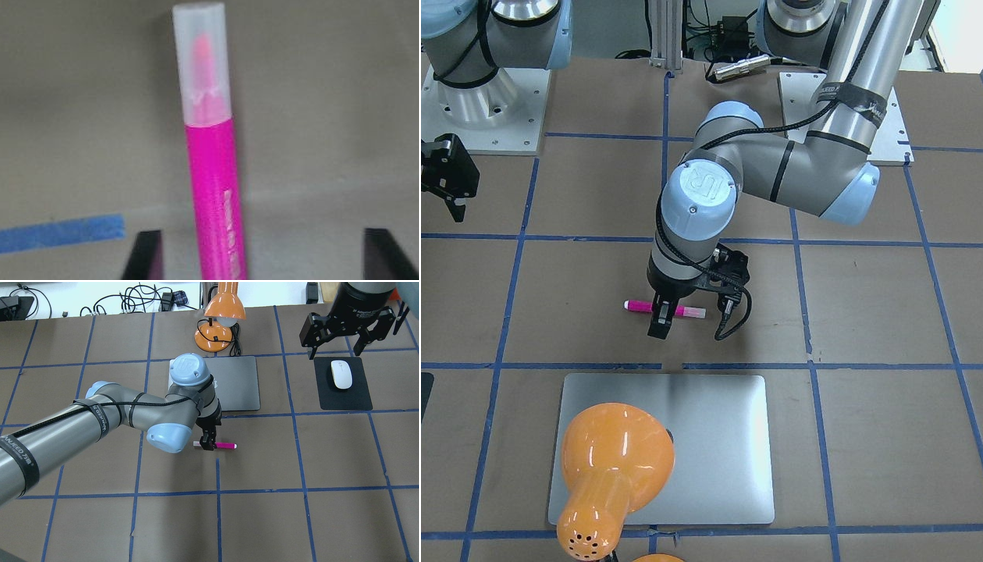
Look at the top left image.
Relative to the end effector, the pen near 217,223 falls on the left.
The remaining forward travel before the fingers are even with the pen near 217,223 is 9 millimeters.
